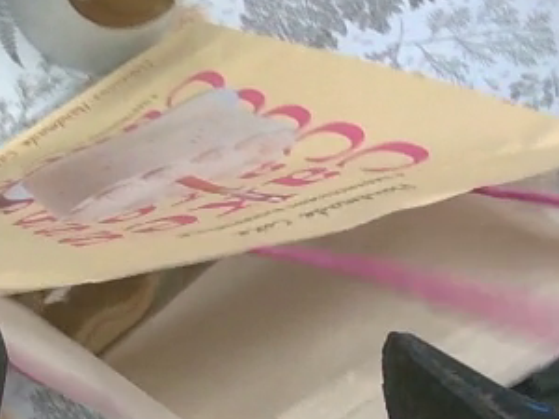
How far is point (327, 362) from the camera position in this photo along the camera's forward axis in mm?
246

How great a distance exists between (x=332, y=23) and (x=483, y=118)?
1.011 feet

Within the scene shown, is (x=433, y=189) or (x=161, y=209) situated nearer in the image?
(x=433, y=189)

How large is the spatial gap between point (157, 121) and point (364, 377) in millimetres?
168

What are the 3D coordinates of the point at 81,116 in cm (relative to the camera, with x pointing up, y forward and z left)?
(5.4, 42.2, 11.6)

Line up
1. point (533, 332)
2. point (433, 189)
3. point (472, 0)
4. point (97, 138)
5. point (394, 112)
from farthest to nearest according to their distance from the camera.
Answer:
1. point (472, 0)
2. point (97, 138)
3. point (394, 112)
4. point (533, 332)
5. point (433, 189)

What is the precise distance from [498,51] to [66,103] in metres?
0.364

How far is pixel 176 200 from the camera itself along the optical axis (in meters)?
0.261

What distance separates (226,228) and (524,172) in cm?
9.4

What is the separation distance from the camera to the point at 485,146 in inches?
10.06

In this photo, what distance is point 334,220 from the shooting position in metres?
0.203

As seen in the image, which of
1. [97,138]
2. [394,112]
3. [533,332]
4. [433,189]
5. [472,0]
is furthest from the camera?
[472,0]

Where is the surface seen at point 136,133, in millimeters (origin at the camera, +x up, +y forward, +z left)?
(36, 342, 68)

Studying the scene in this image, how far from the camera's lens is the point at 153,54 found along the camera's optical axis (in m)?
0.438

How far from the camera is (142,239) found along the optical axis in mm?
224

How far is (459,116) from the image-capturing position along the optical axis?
0.909 feet

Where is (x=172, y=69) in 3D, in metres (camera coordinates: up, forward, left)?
(0.077, 0.409, 0.060)

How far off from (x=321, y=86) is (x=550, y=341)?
0.142m

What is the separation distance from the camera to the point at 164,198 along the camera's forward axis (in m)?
0.268

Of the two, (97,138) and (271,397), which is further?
(97,138)

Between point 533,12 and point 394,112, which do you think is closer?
point 394,112

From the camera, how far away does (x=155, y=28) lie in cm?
43.0

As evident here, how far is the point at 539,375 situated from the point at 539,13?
12.12 inches
